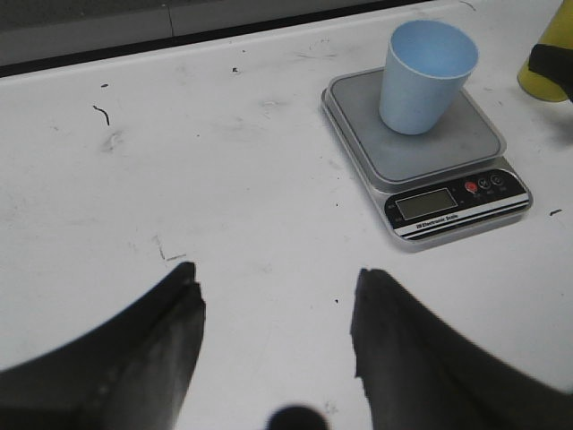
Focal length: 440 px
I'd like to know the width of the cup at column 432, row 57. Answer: 6.8cm
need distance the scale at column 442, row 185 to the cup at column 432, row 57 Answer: 12.0cm
